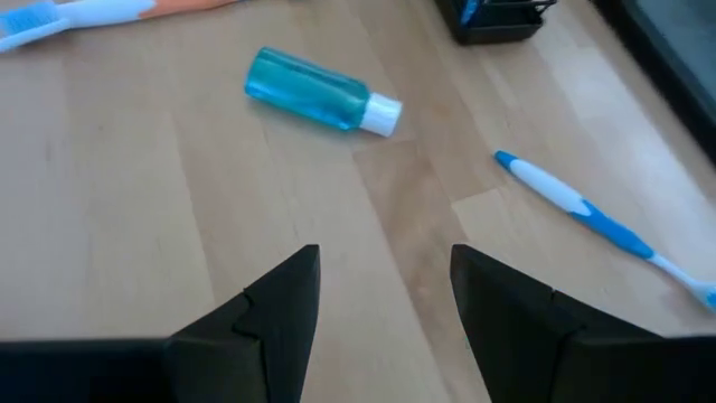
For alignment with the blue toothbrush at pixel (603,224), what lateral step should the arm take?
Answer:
Close to 14.9 cm to the right.
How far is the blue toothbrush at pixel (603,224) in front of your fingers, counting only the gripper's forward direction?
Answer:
11.6 cm.
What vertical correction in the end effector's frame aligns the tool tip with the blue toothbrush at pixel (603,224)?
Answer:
You'd move 4.2 cm down.
